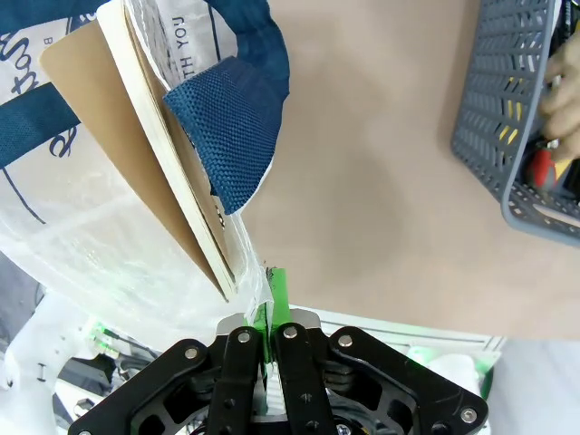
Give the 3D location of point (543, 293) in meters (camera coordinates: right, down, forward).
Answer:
(0.366, 0.100, 0.366)

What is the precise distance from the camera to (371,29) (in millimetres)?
263

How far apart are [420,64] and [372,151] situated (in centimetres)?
10.0

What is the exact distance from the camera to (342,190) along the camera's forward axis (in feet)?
1.098

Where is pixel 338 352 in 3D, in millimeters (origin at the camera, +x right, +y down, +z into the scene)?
(15, 40, 97)

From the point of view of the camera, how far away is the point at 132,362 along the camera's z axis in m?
0.683

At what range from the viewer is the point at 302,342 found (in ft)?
0.329

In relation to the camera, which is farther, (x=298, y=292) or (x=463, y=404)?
(x=298, y=292)

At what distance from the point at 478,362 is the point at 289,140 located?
64.1 centimetres

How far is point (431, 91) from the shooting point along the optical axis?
28.1cm

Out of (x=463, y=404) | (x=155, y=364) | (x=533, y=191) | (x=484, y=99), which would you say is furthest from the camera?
(x=533, y=191)

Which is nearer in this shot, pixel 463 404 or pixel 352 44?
pixel 463 404

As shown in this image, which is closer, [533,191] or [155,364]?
[155,364]

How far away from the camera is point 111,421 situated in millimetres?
68

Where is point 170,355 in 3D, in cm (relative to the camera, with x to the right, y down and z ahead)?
(-3.9, 4.3, 9.7)

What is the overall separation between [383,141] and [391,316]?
0.225 metres

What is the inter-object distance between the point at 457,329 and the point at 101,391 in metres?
0.924

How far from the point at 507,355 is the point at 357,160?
0.611m

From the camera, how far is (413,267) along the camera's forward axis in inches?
14.43

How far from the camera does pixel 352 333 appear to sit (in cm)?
10.4

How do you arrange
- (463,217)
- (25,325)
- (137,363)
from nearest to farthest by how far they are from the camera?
(463,217), (25,325), (137,363)

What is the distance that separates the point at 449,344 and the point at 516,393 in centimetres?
24.7

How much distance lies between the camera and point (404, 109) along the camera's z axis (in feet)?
0.958
